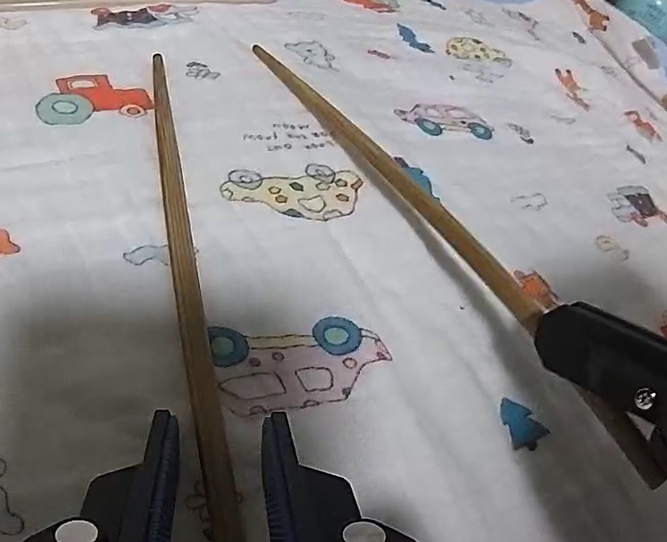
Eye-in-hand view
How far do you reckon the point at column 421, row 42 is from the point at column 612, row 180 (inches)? About 5.5 in
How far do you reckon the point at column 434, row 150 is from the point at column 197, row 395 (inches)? About 6.1 in
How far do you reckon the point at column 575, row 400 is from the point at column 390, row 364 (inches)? About 2.8 in
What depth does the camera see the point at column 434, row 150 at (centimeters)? About 23.6 cm
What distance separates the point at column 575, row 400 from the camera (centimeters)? About 17.1 cm
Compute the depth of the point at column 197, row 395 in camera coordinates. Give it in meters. About 0.130 m
